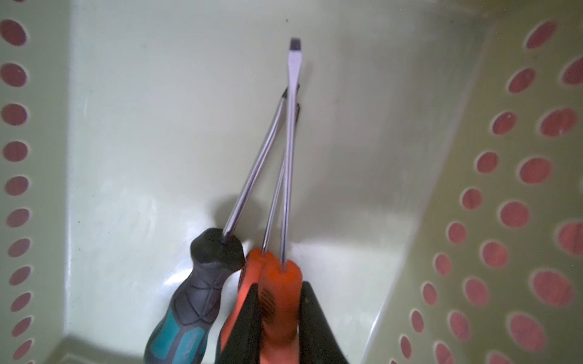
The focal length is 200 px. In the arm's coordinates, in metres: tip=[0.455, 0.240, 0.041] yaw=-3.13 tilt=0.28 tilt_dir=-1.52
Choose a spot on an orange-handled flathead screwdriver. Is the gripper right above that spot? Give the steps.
Orange-handled flathead screwdriver: at (279, 302)
Spot straight below the gripper: (284, 296)
Gap right in the image ≈ -0.002 m
Gap up in the image ≈ 0.011 m (measured in the arm's xy plane; from this camera angle, the point appears below the landing spot)
Image right, in the arm's axes = (cos(yaw), sin(yaw)) = (cos(-3.13), sin(-3.13)) = (-1.000, -0.012)
Image up, in the arm's axes = (-sin(yaw), cos(yaw)) = (0.012, -1.000)
Move = gap right · image right + gap up · image up = -0.002 · (-1.000, -0.012) + 0.011 · (0.012, -1.000) = (0.002, -0.011) m
Target = tip + move = (0.455, 0.240) + (0.002, -0.011) = (0.457, 0.229) m
Length of the move = √(0.002² + (-0.011)²) = 0.011 m
Lined up (within 0.02 m)? 0.011 < 0.02, so yes
